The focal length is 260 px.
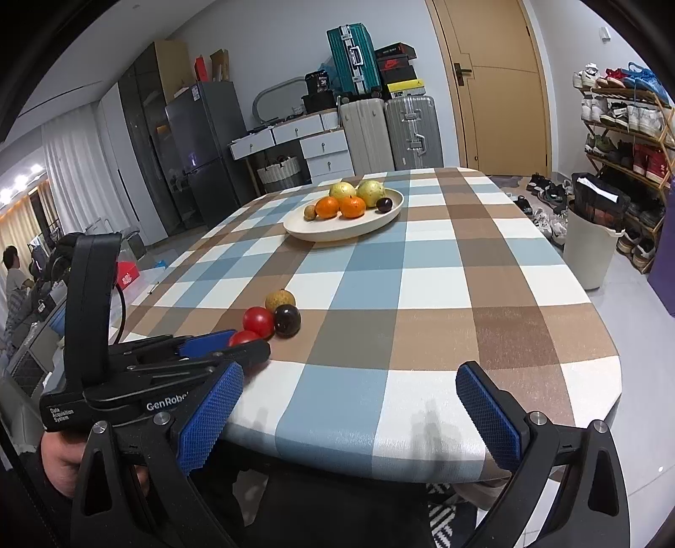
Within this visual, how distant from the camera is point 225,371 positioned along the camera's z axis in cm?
9.5

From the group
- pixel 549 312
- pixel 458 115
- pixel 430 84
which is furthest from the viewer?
pixel 458 115

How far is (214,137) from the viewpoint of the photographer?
5.711 ft

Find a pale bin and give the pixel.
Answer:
(591, 253)

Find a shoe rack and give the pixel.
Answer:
(625, 139)

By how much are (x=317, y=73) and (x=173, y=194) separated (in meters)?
2.055

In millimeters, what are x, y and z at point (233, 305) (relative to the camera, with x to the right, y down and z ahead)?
(-140, 16, 289)

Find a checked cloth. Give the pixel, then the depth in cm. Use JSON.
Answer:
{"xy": [422, 270], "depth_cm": 26.5}

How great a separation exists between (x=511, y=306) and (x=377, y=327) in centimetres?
12.0

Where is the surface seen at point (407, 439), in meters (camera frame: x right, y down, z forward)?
(0.034, 0.086, 0.133)

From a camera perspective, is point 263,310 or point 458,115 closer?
point 263,310

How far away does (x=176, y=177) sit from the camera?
214.3cm

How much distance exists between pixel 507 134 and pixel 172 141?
3.259m

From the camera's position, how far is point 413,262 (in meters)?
0.280

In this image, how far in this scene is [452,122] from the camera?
1.776 metres

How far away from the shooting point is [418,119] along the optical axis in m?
1.427

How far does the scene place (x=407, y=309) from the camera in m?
0.223

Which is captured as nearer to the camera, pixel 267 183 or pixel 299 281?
pixel 299 281

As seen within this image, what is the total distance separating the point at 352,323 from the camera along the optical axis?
22.4 cm

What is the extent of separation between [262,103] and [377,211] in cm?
242.4
